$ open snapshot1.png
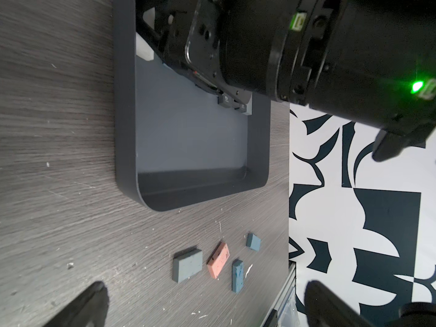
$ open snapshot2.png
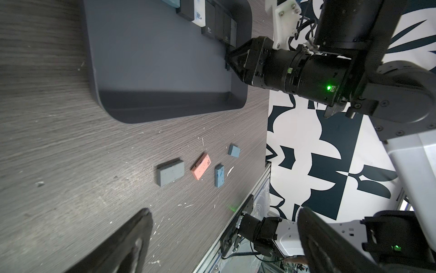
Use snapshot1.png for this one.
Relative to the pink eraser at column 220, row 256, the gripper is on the left.
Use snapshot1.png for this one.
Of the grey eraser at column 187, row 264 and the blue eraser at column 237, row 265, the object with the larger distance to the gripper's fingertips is the blue eraser.
